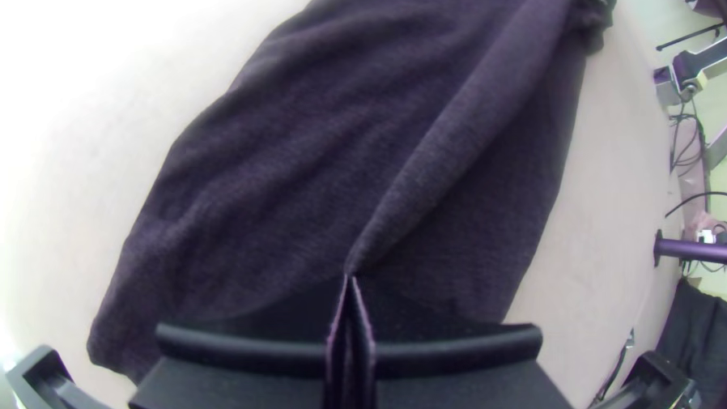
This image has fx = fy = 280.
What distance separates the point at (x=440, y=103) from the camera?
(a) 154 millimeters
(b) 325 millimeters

a

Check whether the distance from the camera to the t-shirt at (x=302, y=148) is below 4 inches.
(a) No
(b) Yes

a

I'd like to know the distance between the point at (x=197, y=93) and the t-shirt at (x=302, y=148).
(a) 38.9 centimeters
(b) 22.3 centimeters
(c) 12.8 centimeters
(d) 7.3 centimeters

d

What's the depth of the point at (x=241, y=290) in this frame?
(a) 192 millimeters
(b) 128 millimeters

b

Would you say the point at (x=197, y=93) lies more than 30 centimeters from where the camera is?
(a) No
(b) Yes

a

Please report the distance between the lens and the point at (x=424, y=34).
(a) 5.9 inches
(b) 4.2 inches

a

